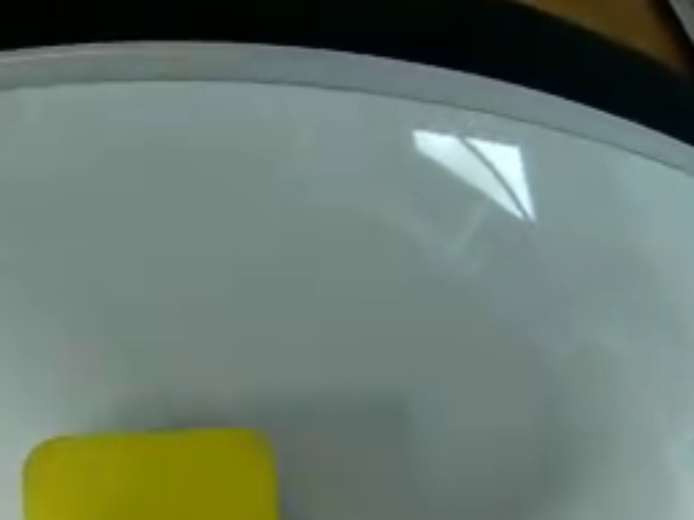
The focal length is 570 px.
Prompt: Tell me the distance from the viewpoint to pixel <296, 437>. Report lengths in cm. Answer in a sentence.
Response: The estimated depth of pixel <296, 437> from the camera is 13.1 centimeters.

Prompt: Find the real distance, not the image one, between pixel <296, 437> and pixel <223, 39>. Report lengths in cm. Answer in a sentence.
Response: Pixel <296, 437> and pixel <223, 39> sit about 12.2 centimeters from each other.

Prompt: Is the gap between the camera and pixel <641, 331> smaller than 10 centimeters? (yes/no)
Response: No

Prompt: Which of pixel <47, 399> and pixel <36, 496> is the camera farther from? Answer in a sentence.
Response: Ranking pixel <47, 399> and pixel <36, 496> by depth, the farther comes out as pixel <47, 399>.

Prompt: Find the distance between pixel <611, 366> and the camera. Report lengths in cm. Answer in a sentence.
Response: The camera sees pixel <611, 366> at a depth of 17.0 centimeters.

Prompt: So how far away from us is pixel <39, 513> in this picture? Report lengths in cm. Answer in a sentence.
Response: Pixel <39, 513> has a depth from the camera of 8.1 centimeters.

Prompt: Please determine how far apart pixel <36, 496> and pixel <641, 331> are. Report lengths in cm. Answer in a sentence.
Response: Going straight from pixel <36, 496> to pixel <641, 331> covers 18.6 centimeters.

